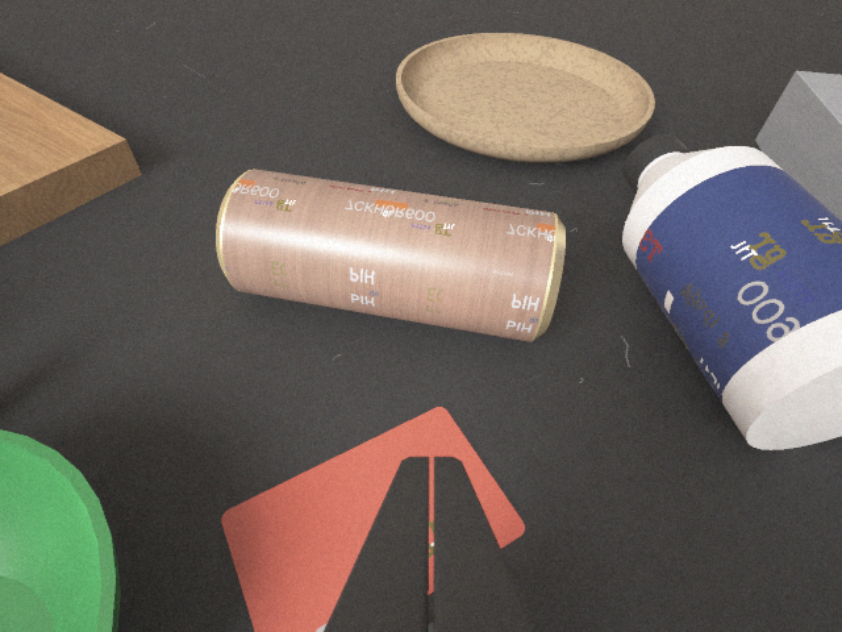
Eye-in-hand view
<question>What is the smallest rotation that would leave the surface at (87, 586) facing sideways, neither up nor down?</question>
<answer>40 deg.</answer>
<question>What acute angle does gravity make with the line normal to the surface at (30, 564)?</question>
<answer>36 deg.</answer>
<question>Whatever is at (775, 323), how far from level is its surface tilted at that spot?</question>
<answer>55 deg.</answer>
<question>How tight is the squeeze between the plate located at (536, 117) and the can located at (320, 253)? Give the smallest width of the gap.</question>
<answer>85 millimeters.</answer>
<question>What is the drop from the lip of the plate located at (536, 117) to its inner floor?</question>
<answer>16 millimeters.</answer>
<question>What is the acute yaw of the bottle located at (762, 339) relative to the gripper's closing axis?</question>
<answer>80 deg.</answer>
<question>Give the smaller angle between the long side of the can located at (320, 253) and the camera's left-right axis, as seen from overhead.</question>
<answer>11 deg.</answer>
